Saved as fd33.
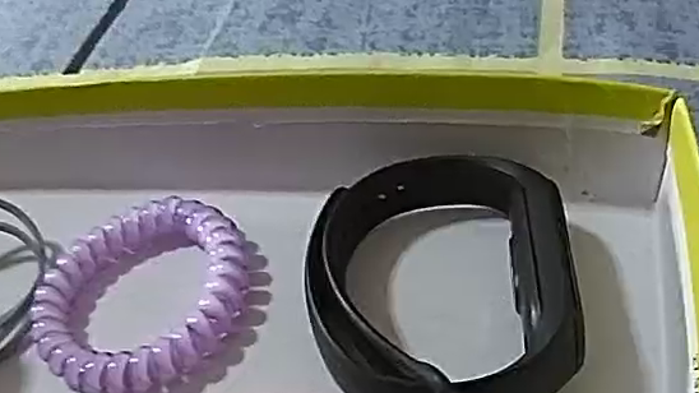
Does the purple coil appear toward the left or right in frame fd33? left
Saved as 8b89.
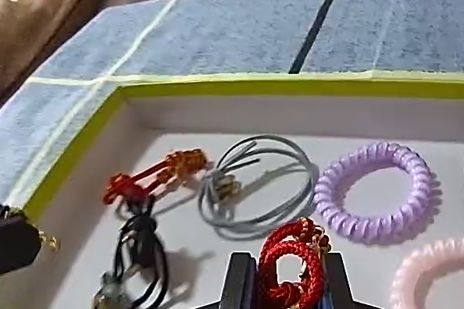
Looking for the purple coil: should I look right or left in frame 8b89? right
